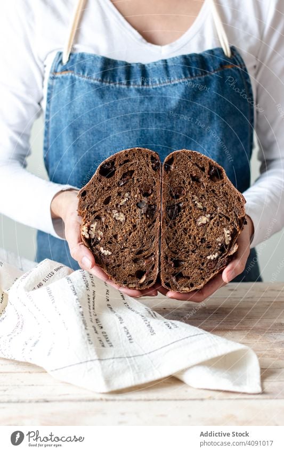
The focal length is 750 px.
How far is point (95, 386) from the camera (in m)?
0.815
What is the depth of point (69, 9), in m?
1.187
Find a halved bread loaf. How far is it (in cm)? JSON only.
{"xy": [180, 218], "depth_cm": 94.7}
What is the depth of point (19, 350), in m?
0.879
